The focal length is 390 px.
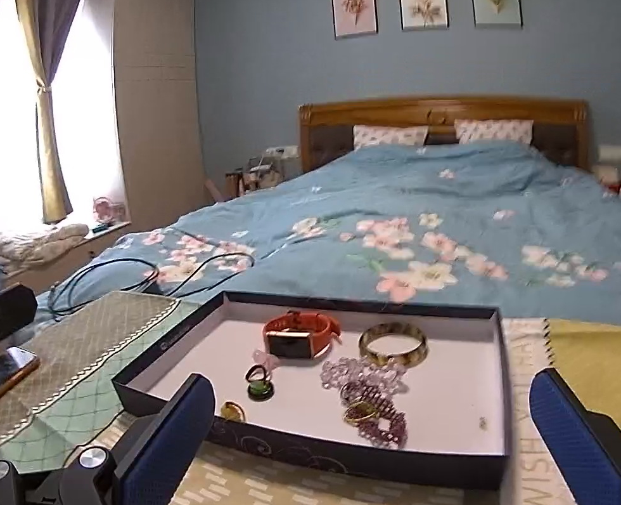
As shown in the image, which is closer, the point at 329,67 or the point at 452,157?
the point at 452,157

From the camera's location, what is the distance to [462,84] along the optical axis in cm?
205.7

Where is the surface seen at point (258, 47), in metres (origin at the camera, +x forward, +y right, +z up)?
(2.547, -0.420, 1.479)

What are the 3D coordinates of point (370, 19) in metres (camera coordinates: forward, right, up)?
(2.163, 0.330, 1.503)

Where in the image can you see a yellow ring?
[233,410]

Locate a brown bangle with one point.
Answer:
(393, 344)

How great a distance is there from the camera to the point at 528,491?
0.168 meters

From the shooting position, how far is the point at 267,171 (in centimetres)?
272.7

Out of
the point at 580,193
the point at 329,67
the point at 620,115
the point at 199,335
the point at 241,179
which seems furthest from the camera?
the point at 241,179

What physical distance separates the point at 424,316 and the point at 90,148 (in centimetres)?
269.9

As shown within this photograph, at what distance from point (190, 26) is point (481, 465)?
3.344m

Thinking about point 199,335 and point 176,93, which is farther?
point 176,93

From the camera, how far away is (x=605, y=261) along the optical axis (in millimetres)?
677

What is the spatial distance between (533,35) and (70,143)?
300.8cm

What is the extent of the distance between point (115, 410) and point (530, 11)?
2.565 metres

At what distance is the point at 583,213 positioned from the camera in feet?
3.305

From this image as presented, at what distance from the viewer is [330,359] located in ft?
1.114

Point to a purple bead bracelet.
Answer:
(384,420)

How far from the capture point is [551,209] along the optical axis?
1066 mm

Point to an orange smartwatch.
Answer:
(301,334)

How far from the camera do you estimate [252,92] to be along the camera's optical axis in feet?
8.786

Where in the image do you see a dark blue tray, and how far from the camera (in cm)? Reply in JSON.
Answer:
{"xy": [305, 448], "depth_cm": 21.5}

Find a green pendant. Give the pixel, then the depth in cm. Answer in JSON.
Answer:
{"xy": [262, 389], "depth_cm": 29.9}
